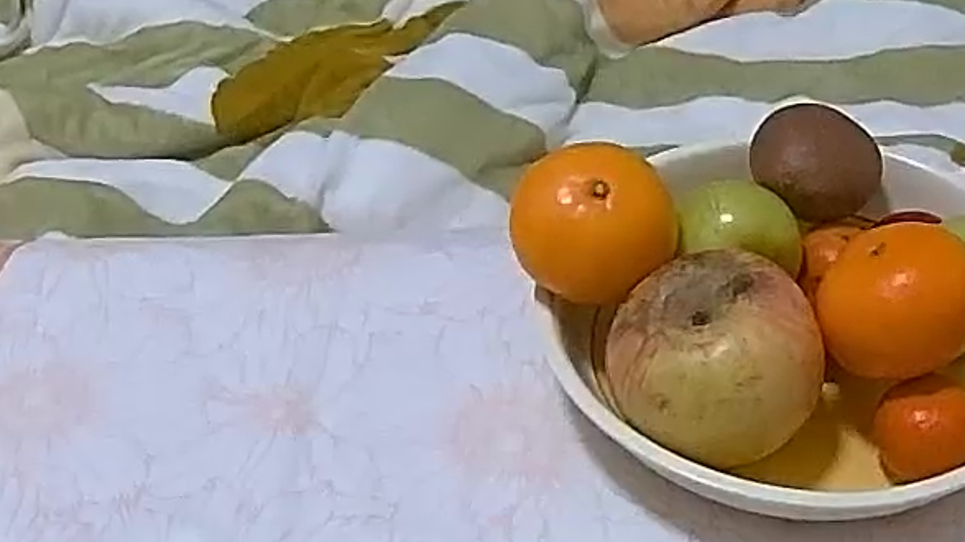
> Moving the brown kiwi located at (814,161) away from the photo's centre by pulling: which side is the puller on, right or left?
Right.
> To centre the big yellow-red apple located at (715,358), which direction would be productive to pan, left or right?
Right.
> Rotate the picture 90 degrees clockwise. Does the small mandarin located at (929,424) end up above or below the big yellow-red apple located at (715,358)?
Below.
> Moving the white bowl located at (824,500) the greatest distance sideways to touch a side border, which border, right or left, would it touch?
Left.
